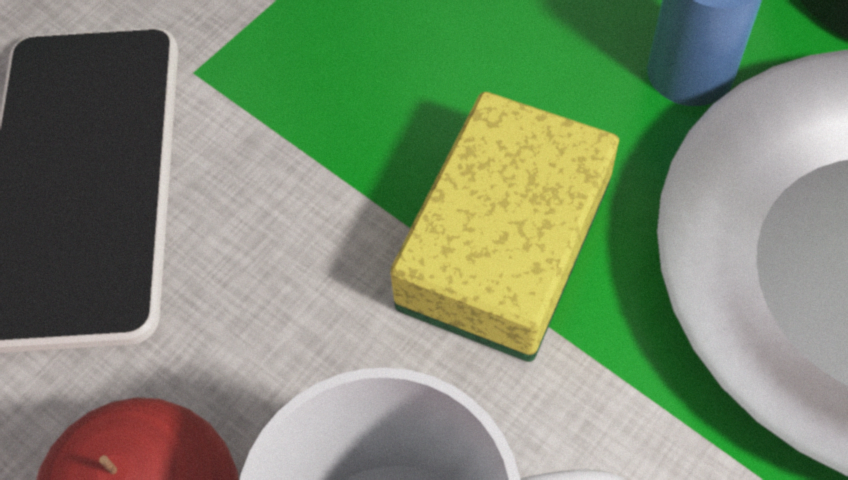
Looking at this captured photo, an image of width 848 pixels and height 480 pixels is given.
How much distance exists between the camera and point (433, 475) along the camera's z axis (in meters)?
0.391

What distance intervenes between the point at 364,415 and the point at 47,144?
0.202 m

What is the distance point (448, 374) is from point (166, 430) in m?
0.112

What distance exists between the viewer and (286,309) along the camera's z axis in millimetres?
429

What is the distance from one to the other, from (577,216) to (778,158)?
9.7cm

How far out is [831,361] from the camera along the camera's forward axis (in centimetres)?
40.7

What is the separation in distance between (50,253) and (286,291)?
0.094 meters

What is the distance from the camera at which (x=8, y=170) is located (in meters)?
0.455

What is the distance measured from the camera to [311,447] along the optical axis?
34.8 centimetres

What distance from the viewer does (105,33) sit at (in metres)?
0.489

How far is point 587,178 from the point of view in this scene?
415 millimetres

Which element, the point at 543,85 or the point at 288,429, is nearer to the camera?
the point at 288,429

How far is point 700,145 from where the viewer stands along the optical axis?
0.435 metres

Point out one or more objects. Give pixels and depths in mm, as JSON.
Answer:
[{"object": "phone", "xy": [84, 187], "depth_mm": 450}]

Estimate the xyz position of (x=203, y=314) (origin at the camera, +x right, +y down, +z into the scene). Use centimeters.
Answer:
(-8.5, 2.9, 43.0)

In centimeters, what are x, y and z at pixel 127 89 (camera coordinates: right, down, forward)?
(-12.6, -6.4, 47.4)

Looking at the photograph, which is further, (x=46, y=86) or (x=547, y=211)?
(x=46, y=86)

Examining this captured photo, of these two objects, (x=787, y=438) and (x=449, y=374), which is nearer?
(x=787, y=438)
